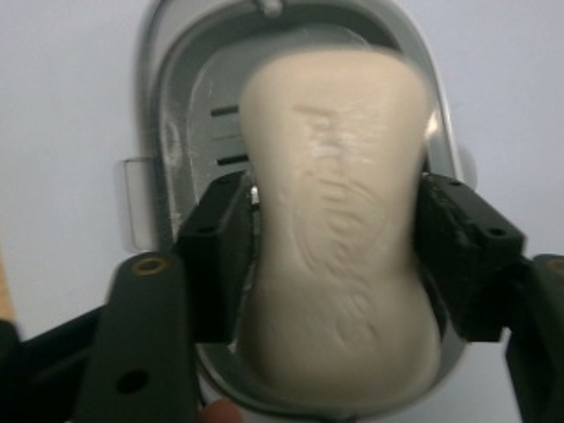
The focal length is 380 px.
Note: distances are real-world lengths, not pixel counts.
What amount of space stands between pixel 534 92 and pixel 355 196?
0.362 ft

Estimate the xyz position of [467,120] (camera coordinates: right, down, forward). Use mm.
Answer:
(74, -36, 146)

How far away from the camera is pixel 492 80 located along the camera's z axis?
0.146 metres

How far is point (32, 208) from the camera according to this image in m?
0.166

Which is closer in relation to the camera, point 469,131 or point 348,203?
point 348,203

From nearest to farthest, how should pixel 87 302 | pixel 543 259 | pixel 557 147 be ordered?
pixel 543 259
pixel 557 147
pixel 87 302

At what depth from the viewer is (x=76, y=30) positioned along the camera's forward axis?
170 mm

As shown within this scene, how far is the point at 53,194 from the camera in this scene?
0.547ft

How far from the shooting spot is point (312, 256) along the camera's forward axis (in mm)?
87

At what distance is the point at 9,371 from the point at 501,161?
6.24 inches

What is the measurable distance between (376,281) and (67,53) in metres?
0.163

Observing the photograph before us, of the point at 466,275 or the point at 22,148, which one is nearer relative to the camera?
the point at 466,275

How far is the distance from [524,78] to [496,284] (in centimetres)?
11.5

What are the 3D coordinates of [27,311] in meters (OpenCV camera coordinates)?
(-0.104, 0.041, 0.164)

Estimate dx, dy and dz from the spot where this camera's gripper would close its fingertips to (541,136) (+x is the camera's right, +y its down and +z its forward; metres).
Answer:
(0.090, -0.025, 0.036)

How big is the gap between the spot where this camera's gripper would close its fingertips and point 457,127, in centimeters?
7.4

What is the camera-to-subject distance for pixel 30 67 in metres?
0.169

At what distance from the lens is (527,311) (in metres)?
0.062

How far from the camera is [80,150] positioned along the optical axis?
168 millimetres

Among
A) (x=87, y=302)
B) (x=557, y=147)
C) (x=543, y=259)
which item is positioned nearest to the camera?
(x=543, y=259)

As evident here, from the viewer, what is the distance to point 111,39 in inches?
6.67

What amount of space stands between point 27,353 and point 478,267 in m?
0.078

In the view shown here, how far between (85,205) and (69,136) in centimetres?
3.0

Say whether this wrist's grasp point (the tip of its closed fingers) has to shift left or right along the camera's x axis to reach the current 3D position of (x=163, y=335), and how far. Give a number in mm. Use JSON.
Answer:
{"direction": "left", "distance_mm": 30}

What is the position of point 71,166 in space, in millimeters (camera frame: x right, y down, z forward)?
(-88, -19, 167)

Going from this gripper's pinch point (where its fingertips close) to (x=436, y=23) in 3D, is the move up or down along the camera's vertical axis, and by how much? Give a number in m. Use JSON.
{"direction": "up", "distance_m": 0.070}
